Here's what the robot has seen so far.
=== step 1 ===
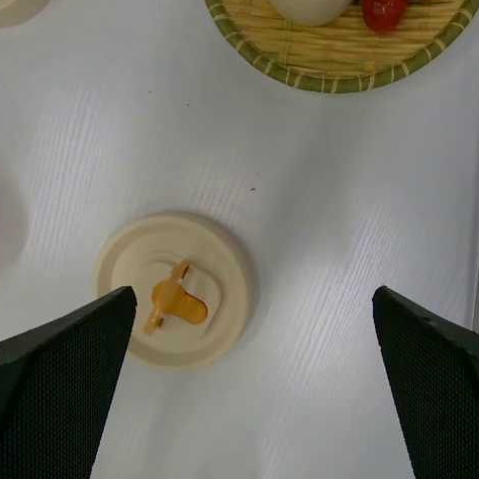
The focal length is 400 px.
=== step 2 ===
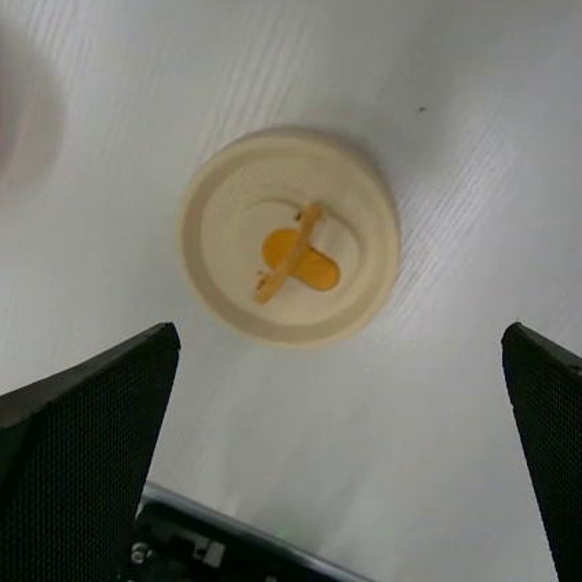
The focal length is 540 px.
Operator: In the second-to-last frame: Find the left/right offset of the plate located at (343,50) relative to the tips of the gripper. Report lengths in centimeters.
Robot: 5.4 centimeters right
